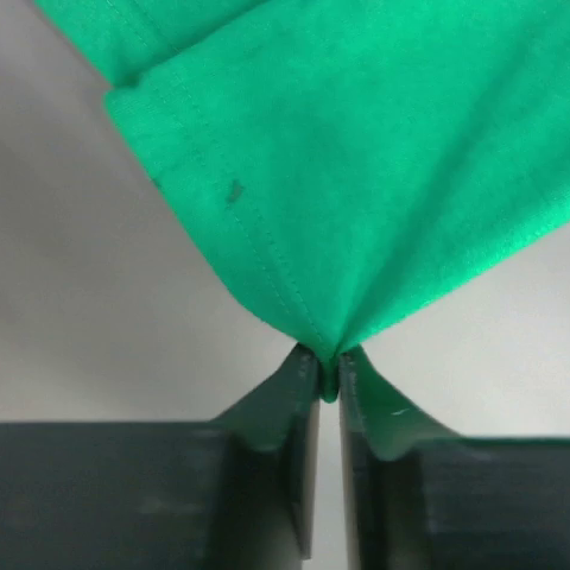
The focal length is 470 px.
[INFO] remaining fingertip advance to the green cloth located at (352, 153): 3.9 centimetres.
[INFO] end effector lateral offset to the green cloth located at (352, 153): 0.7 centimetres right.
